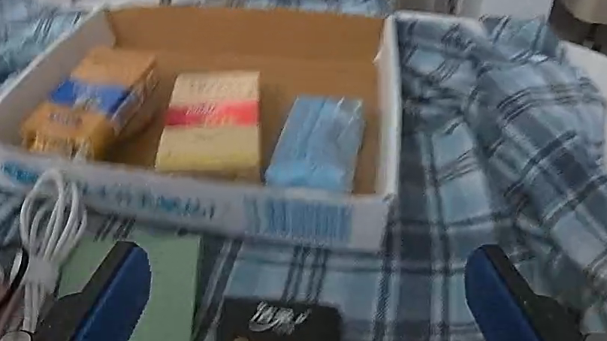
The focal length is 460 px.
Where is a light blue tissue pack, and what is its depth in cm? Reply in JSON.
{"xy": [319, 142], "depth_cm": 23.7}
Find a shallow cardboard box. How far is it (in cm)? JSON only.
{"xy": [327, 54], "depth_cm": 35.3}
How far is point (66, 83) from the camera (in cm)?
26.3
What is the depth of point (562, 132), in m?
0.225
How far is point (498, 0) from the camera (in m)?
1.232
